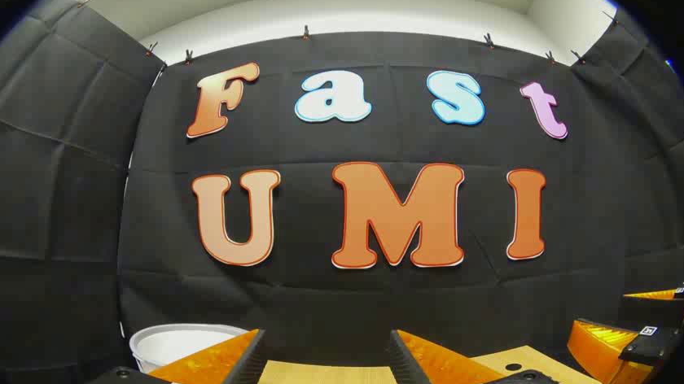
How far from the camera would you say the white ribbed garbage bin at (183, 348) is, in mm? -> about 362 millimeters
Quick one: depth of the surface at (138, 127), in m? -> about 0.881 meters
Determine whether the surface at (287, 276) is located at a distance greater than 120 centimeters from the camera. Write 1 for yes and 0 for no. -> 0
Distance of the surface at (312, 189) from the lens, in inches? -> about 29.4 inches
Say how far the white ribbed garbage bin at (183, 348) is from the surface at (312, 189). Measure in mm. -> about 577 millimeters
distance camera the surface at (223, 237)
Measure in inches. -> about 28.2 inches
